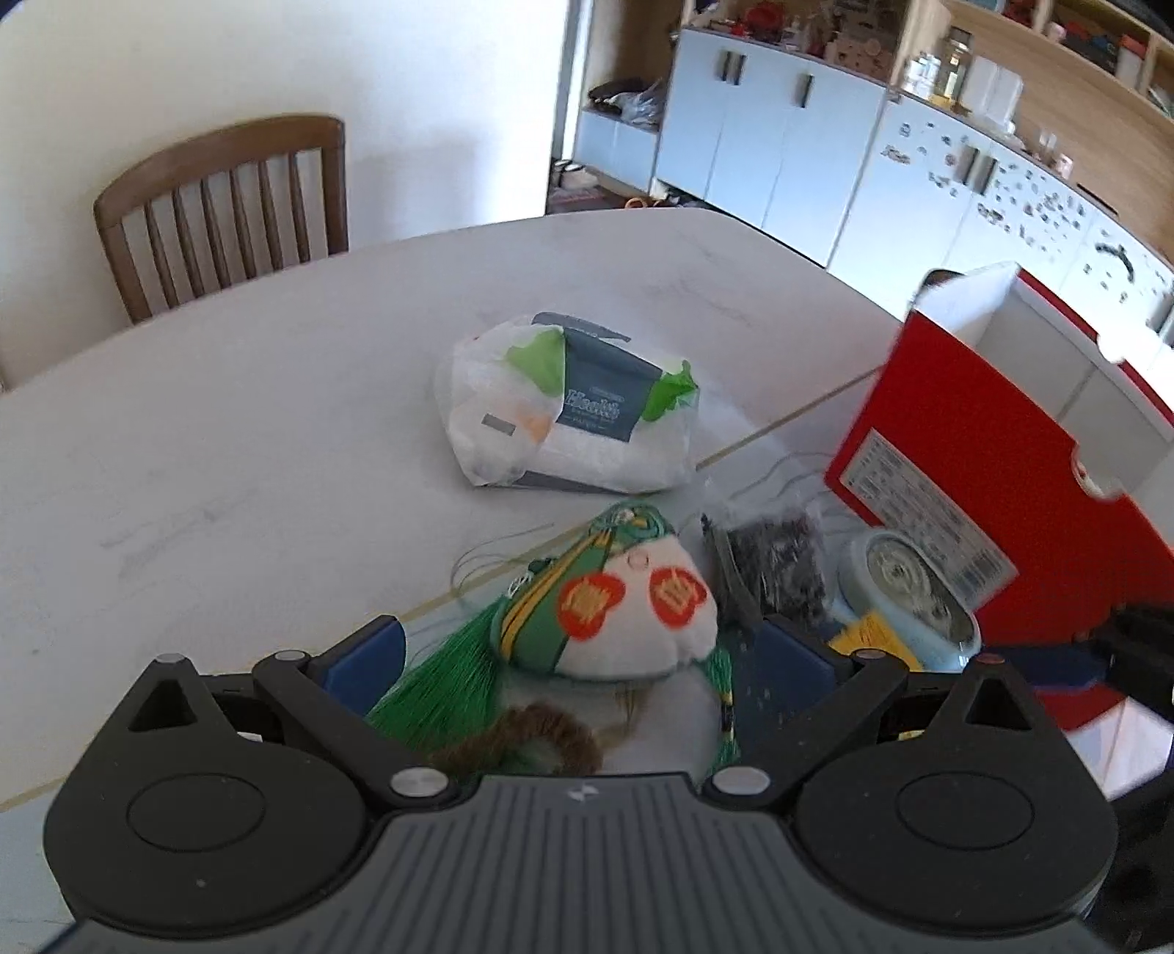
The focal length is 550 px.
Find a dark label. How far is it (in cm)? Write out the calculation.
Position in the image: (573, 412)
Endpoints: (577, 428), (614, 345)
Span in the image = sqrt((614 - 577)^2 + (428 - 345)^2) = 91 px
Real span: about 3.9 cm
Depth = focal length * real span / span in the image = 550 * 3.9 / 91 = 23.6 cm
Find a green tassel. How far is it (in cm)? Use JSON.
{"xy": [455, 673], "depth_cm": 17.4}
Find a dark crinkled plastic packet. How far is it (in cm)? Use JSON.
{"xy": [771, 558], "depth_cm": 20.4}
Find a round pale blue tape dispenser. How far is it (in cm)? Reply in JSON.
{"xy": [910, 595], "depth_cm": 20.9}
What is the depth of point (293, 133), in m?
0.670
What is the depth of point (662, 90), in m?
2.094
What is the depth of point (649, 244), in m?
0.431
